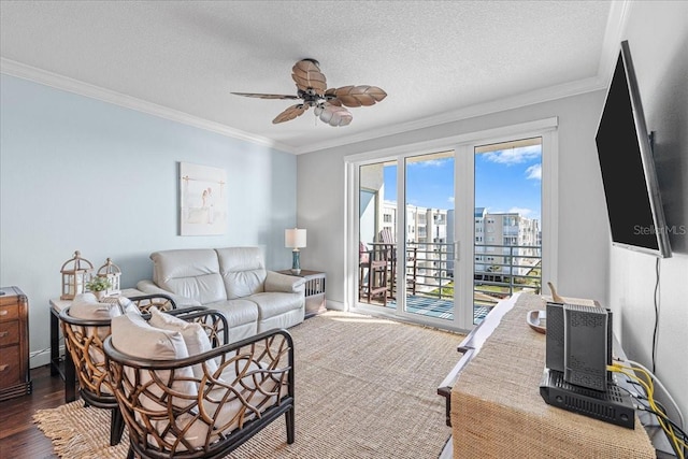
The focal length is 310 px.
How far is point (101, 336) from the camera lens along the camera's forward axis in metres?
1.65

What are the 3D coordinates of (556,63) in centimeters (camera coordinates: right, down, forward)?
(175, -136, 253)

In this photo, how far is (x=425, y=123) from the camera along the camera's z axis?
12.5 feet

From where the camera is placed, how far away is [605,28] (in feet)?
6.79

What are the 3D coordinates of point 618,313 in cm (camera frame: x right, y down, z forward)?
(195, 60, 218)

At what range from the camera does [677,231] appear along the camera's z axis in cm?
103

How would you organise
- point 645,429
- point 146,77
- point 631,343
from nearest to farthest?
point 645,429 → point 631,343 → point 146,77

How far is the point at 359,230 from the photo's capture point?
15.1 feet

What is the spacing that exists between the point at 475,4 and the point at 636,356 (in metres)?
2.12

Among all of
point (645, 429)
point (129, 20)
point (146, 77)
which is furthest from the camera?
point (146, 77)

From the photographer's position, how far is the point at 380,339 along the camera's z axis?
3430 millimetres

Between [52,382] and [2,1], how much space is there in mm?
2662

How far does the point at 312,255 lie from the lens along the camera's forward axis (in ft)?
16.4

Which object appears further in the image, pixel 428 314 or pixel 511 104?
pixel 428 314

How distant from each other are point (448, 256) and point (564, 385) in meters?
2.96

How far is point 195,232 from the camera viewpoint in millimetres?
3840

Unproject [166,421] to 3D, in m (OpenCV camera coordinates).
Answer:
(-0.74, 0.80, 1.29)

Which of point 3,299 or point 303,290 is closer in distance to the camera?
point 3,299

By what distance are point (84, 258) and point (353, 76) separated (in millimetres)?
3060

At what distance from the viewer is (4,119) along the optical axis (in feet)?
8.36

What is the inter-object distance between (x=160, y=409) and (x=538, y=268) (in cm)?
345

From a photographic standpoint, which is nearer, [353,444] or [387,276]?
[353,444]

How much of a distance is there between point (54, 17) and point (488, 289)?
440 cm
